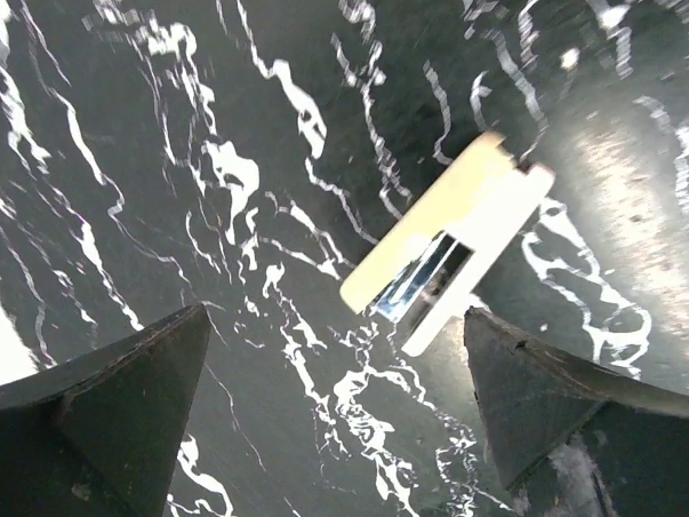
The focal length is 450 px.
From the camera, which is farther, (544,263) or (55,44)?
(55,44)

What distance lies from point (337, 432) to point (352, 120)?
0.182m

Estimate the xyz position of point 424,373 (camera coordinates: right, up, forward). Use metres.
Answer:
(0.044, -0.063, 0.245)

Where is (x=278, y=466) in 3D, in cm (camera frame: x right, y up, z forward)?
(-4.4, -13.6, 29.0)

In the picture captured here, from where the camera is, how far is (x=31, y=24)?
0.892 ft

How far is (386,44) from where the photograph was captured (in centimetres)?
21.3

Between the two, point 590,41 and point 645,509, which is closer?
point 645,509

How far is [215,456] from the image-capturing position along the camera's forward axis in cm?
30.5

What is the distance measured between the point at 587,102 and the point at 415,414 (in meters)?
0.179

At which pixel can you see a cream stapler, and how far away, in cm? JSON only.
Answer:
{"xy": [446, 238], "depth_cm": 20.7}

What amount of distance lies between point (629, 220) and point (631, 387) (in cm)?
14.3

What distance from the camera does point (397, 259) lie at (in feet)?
0.671

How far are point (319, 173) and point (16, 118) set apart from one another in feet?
0.717

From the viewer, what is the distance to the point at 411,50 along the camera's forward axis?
21.0 cm

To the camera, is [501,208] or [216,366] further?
[216,366]

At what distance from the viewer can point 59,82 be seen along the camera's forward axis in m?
0.275

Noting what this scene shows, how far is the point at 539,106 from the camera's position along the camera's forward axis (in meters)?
0.199

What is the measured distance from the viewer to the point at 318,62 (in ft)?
0.736
